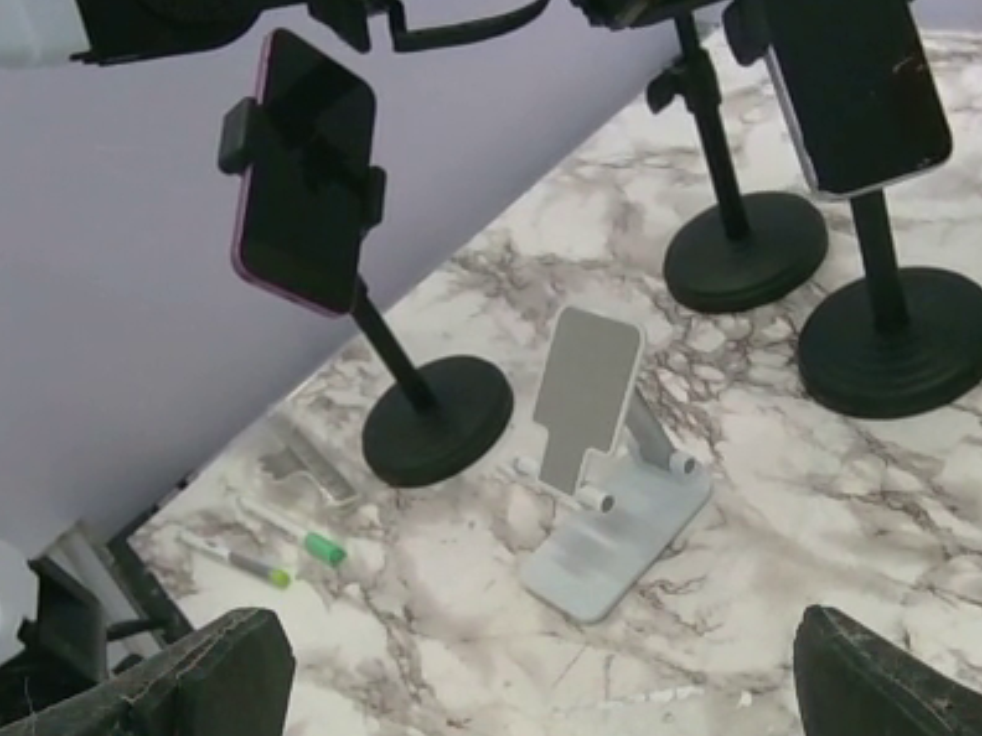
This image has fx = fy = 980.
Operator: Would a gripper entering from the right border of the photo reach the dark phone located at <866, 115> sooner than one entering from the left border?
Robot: Yes.
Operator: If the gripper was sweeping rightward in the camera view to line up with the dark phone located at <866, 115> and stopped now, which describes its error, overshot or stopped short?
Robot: Stopped short.
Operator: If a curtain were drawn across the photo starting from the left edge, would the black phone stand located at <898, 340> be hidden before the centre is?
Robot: No.
